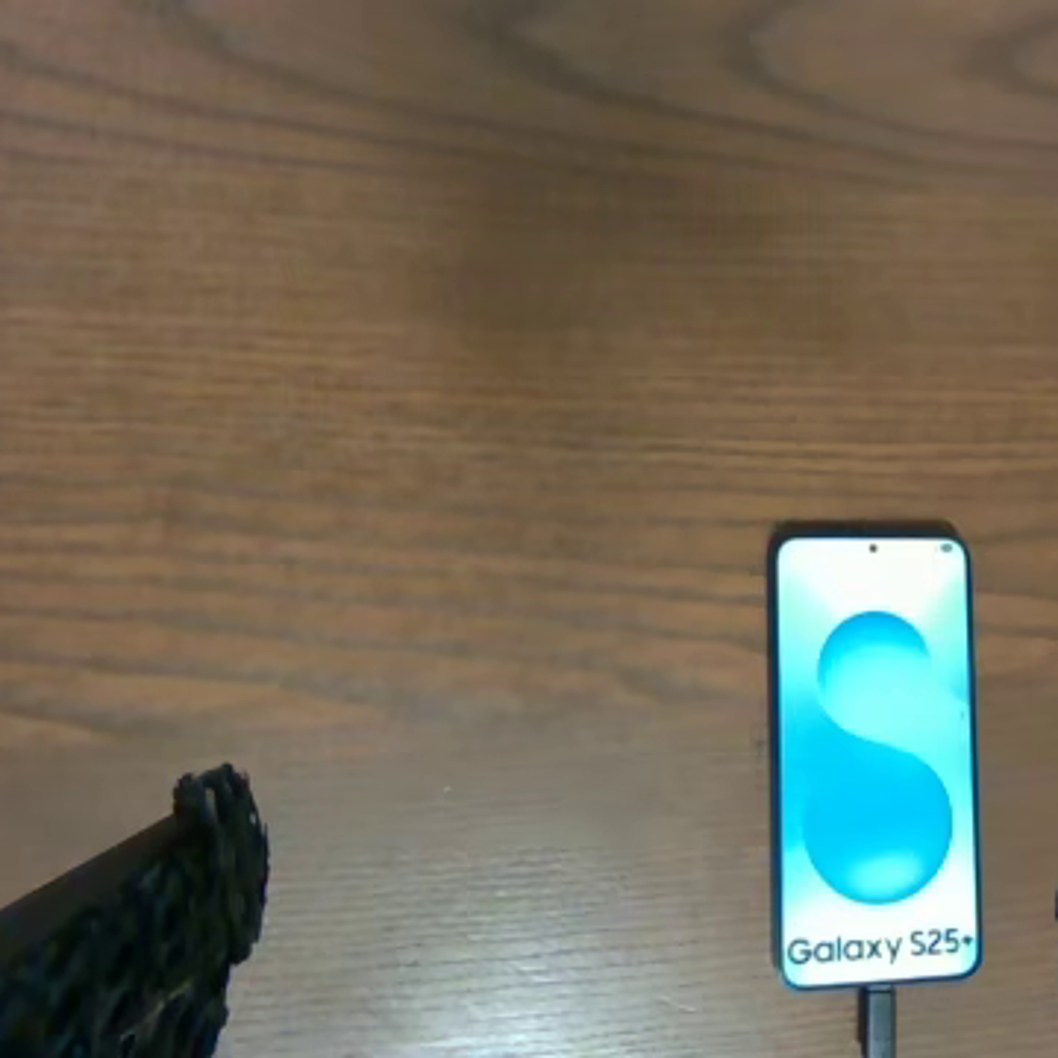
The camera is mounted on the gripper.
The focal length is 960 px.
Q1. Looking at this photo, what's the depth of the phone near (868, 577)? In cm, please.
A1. ~34.3 cm.

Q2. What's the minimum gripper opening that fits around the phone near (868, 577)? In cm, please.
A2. ~7.4 cm.

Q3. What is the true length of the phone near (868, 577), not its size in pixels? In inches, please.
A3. ~6.3 in.

